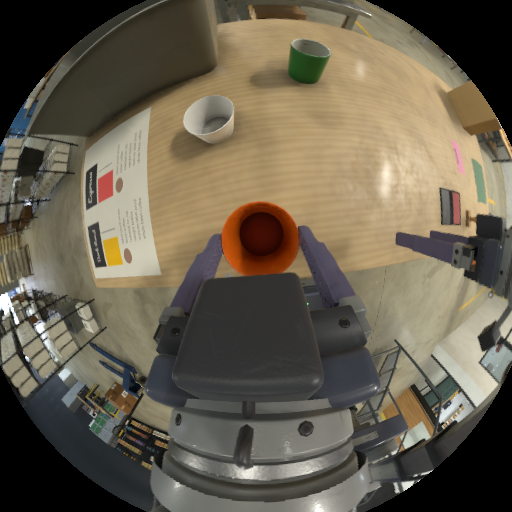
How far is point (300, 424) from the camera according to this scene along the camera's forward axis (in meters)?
0.022

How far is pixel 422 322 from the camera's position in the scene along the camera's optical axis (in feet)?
4.390

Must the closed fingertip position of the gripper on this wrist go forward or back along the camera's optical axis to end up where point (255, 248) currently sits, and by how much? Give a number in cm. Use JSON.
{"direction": "forward", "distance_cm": 6.1}

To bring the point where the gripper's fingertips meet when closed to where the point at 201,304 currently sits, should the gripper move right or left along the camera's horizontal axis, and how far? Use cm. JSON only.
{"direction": "left", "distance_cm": 1.9}

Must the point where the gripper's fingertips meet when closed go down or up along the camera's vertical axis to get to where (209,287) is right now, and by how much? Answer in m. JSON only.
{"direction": "down", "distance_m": 0.029}

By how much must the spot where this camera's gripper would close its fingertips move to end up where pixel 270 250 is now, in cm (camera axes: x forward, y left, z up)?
(6.1, -1.6, -1.2)

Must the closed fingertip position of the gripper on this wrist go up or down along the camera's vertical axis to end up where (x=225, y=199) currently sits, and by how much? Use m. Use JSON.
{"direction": "up", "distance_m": 0.085}

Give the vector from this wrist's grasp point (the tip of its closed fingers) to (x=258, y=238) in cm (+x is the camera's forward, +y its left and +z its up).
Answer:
(5.8, 0.1, 0.4)

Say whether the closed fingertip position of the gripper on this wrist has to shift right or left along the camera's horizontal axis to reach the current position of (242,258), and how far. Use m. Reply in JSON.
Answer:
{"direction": "left", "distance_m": 0.020}

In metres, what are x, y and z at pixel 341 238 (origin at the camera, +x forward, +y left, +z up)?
(0.298, -0.167, 0.034)

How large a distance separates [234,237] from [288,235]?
6.5 centimetres

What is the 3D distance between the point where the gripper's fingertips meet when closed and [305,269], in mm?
181

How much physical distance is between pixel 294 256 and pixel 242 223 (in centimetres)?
9.4

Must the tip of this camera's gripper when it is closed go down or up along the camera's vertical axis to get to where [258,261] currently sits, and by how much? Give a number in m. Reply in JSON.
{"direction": "down", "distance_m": 0.026}

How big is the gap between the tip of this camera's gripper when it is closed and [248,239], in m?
0.060

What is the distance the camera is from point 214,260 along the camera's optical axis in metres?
0.136

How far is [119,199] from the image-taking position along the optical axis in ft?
0.982

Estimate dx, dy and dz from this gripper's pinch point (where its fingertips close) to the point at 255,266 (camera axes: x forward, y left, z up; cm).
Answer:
(2.5, 0.5, -3.1)

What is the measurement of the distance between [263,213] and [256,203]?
0.069 m

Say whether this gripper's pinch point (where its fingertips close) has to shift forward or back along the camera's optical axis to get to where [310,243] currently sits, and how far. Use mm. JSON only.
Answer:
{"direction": "back", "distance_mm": 39}
